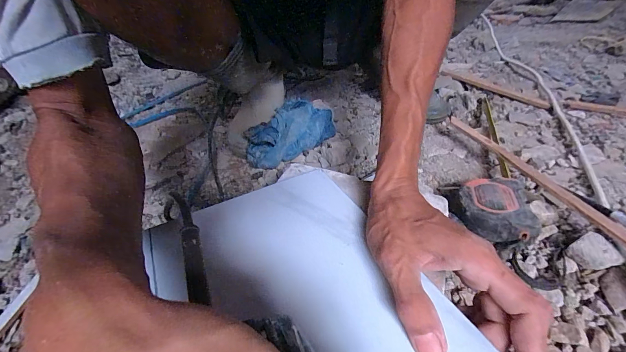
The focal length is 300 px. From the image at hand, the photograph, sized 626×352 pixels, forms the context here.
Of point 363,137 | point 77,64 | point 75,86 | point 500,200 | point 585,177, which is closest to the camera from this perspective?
point 77,64

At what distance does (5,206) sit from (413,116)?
697 millimetres

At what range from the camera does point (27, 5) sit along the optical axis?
0.202 meters

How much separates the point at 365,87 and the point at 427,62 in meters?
0.497

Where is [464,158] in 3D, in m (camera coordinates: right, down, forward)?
(0.259, -0.030, 0.506)

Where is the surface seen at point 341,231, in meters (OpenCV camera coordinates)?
(0.028, 0.054, 0.286)

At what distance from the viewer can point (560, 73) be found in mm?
706

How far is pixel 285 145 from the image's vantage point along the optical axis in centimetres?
48.6

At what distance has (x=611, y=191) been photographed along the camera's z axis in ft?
1.323

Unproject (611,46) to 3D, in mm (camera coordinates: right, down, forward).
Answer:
(786, -343, 780)

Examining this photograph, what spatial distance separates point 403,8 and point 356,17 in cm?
14.2

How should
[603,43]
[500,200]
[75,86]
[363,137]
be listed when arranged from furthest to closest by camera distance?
[603,43], [363,137], [500,200], [75,86]

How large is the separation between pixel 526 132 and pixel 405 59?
37.1 cm

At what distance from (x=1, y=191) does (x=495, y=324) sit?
0.803 m

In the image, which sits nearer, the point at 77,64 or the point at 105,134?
the point at 77,64

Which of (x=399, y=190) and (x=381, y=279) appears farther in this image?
(x=399, y=190)

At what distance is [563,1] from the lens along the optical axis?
108.3cm

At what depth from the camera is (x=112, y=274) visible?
0.364ft

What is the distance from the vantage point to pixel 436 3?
30.8 cm

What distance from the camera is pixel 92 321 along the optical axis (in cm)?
9.5

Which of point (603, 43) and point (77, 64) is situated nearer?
point (77, 64)

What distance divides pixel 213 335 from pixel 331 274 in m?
0.159

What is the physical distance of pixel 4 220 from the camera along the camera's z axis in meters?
0.493
